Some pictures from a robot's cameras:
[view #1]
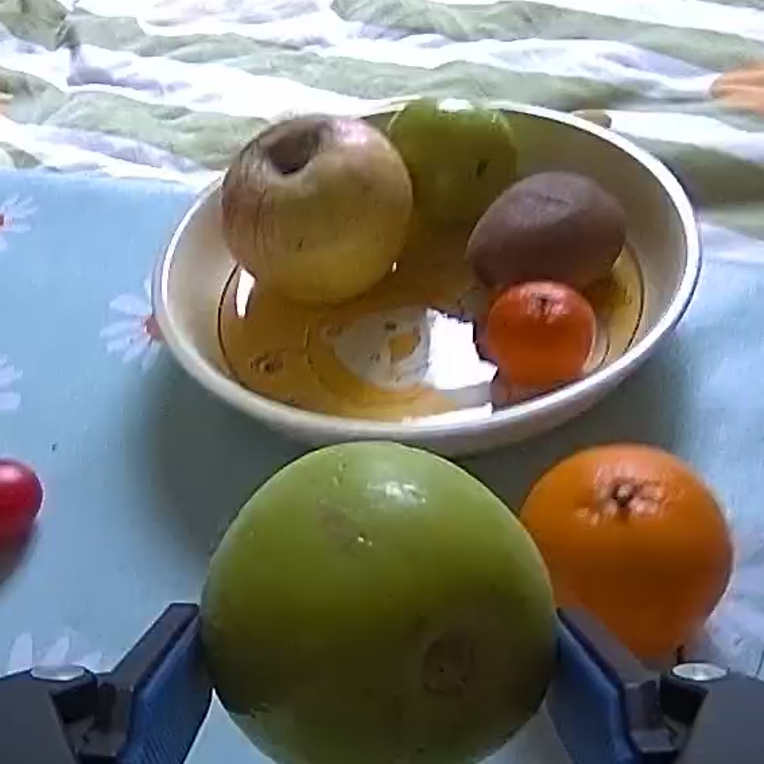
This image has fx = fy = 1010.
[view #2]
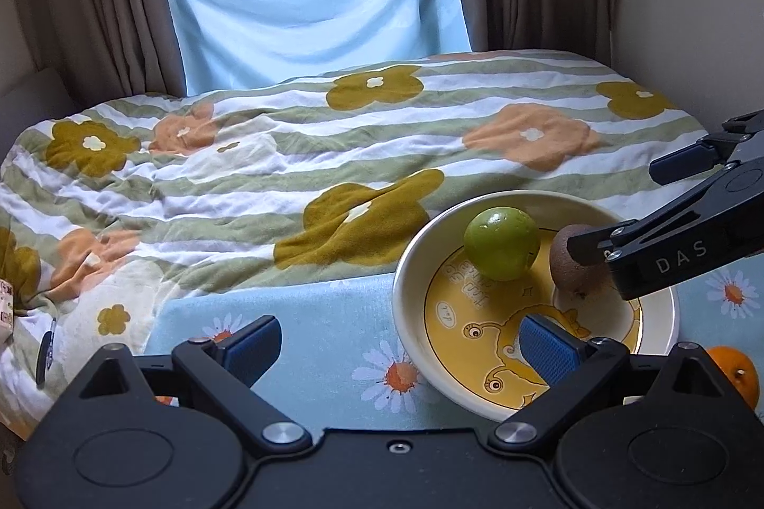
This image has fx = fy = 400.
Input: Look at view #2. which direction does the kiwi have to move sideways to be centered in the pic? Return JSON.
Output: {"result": "left"}
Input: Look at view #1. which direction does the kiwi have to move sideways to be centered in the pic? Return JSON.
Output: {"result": "left"}
